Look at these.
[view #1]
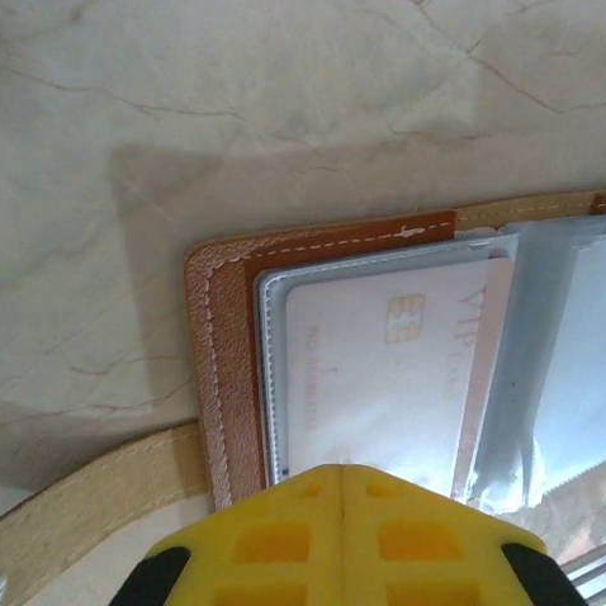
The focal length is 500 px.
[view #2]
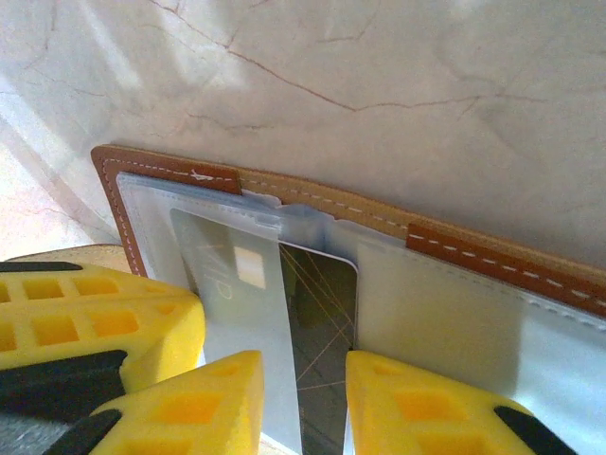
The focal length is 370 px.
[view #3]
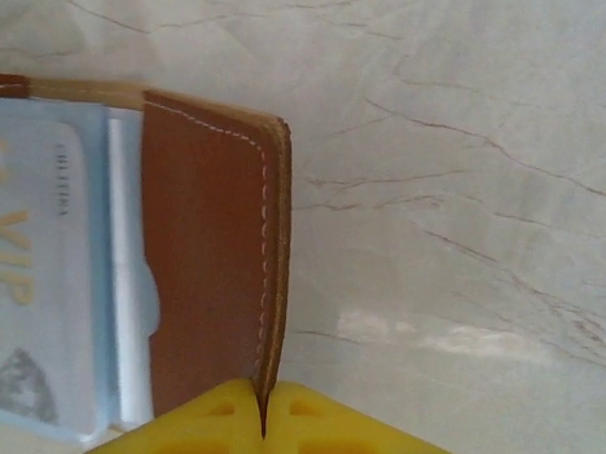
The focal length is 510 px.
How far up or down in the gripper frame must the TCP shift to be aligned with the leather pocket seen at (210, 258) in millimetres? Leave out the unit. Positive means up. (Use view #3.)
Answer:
9
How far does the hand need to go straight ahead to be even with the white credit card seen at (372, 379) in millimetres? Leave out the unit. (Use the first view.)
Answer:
23
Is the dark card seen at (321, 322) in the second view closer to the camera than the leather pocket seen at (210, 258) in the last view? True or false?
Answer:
true
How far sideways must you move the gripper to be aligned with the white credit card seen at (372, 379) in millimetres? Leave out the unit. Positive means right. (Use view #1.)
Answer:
7
